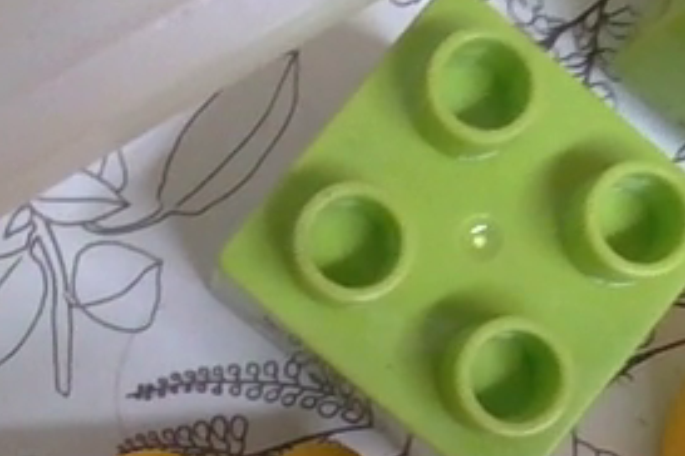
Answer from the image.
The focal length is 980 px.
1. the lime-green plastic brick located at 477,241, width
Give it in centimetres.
Probably around 3.0 cm.
